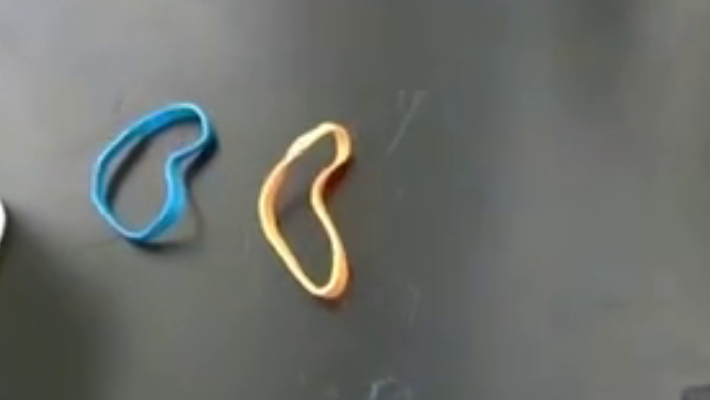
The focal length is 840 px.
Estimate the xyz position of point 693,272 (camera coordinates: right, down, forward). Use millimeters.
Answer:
(116, 24, 272)

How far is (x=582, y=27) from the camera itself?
343mm

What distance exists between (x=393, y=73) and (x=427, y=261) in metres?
0.093

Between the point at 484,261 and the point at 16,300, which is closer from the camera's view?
the point at 484,261

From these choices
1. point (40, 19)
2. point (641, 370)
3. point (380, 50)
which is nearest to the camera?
point (641, 370)

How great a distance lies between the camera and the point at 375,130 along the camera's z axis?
344mm

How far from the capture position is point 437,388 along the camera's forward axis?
277mm

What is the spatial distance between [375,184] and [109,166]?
11.9 centimetres

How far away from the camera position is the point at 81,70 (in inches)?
16.19

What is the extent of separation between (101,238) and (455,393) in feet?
0.535

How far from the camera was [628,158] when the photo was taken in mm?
303

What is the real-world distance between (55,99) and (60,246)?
0.082 meters

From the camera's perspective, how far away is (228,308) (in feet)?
1.046

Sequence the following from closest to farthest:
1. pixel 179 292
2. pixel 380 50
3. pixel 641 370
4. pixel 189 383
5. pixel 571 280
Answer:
pixel 641 370 < pixel 571 280 < pixel 189 383 < pixel 179 292 < pixel 380 50

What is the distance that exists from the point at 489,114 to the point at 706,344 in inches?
4.94

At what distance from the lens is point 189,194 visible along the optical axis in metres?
0.353

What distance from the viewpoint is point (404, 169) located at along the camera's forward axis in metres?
0.330

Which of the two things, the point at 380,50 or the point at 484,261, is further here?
the point at 380,50

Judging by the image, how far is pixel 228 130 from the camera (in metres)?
0.366

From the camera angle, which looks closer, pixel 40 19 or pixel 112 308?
pixel 112 308

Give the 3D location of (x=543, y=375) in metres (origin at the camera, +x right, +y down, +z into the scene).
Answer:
(0.063, 0.058, 0.269)

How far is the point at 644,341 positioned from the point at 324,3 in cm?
21.5

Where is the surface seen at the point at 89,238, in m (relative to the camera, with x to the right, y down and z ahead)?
(-0.105, 0.017, 0.356)
